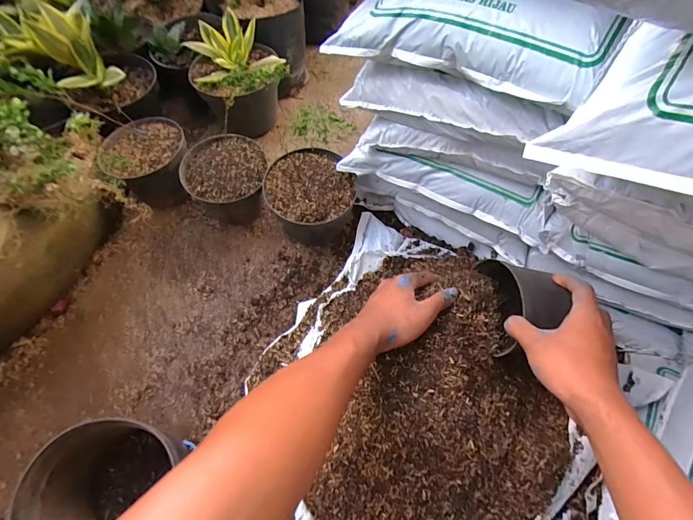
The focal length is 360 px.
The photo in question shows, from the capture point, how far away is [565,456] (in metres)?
0.451

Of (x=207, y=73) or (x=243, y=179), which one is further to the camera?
(x=207, y=73)

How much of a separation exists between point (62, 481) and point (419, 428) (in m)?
0.442

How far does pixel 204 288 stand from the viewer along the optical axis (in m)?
0.641

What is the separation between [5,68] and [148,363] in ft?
1.587

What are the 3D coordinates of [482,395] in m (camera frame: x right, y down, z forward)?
(0.165, 0.165, 0.442)

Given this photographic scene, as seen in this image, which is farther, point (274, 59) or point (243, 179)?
point (274, 59)

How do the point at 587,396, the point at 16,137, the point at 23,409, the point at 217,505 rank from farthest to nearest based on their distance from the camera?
the point at 23,409
the point at 16,137
the point at 587,396
the point at 217,505

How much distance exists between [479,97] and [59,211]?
582mm

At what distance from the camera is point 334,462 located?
0.424 meters

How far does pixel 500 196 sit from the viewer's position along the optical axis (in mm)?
518

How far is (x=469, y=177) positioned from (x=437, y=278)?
160 millimetres

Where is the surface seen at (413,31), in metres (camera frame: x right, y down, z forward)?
(0.072, -0.246, 0.393)

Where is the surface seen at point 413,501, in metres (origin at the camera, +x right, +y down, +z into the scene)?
(0.076, 0.274, 0.415)

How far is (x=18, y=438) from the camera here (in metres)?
0.527

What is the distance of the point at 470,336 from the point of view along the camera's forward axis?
1.451 feet

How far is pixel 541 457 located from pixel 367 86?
0.516m

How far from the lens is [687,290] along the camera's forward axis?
45.0 cm

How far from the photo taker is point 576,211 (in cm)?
43.0

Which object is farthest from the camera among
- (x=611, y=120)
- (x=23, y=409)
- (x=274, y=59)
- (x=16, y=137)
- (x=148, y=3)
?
(x=148, y=3)

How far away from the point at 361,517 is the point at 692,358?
0.504 meters

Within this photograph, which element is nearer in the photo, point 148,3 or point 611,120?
point 611,120

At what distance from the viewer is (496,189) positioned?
51.5 centimetres
